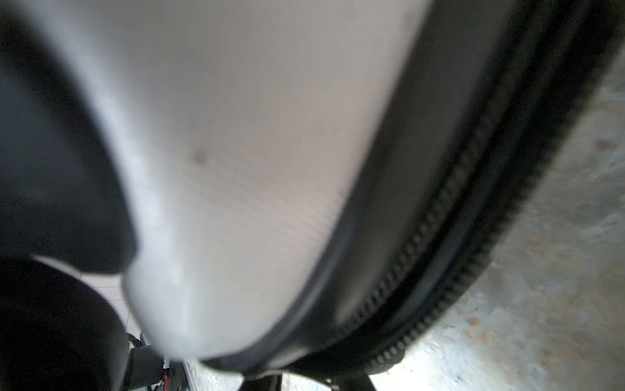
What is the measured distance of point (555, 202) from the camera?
0.336ft

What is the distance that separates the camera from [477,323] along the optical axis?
4.53 inches

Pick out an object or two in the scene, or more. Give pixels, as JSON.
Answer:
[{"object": "zipper", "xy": [422, 237]}]

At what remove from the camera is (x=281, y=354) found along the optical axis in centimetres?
7.6

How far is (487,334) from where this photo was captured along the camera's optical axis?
11.2cm

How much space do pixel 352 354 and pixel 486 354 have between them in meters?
0.090

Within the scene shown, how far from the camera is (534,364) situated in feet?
0.324

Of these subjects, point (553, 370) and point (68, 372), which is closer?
point (68, 372)

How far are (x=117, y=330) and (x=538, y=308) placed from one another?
0.542ft

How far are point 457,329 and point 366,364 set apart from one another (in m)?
0.083

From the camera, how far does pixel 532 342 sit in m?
0.100

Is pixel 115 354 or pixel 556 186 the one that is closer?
pixel 115 354

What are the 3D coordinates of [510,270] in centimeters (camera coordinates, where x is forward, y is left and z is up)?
(10.9, -10.5, -2.8)

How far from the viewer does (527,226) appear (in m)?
0.108

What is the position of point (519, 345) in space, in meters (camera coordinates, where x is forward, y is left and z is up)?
(0.103, -0.103, -0.059)

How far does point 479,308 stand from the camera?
0.116 meters

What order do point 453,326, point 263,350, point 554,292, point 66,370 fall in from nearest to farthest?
point 66,370, point 263,350, point 554,292, point 453,326
